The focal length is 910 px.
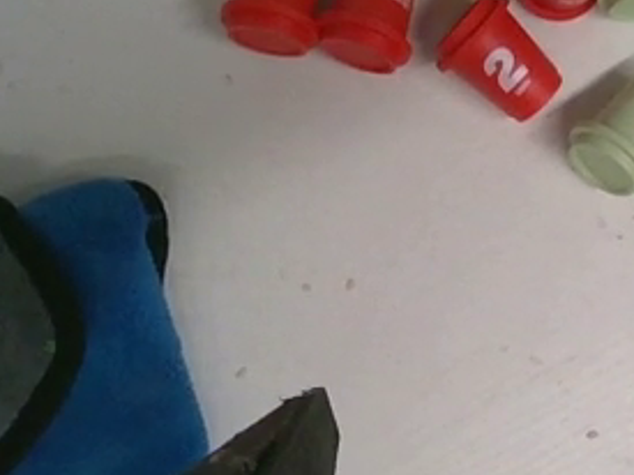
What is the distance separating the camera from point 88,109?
0.364 m

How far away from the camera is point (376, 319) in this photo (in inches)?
14.08

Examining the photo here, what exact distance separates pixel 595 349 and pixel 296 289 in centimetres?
12.2

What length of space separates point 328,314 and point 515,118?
4.15 inches

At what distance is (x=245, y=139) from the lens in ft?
1.183

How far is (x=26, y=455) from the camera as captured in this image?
0.319m

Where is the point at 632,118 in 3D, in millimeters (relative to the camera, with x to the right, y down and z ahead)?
(118, -45, 326)

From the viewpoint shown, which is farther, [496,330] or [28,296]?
[496,330]

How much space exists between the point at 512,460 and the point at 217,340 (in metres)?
0.126

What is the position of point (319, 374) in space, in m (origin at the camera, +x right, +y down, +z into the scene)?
(0.002, 0.054, 0.359)

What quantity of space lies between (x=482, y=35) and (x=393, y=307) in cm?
11.0

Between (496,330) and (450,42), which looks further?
(496,330)

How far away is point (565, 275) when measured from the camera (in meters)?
0.353

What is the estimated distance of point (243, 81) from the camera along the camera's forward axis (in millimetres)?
361

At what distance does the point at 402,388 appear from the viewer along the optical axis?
357 mm

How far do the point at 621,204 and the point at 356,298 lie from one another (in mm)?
113

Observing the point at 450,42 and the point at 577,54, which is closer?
the point at 450,42

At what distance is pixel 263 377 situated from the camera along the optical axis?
36.0 cm

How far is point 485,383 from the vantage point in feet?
1.165

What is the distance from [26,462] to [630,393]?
8.87 inches

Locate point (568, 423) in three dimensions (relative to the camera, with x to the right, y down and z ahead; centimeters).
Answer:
(10.1, 7.5, 35.3)
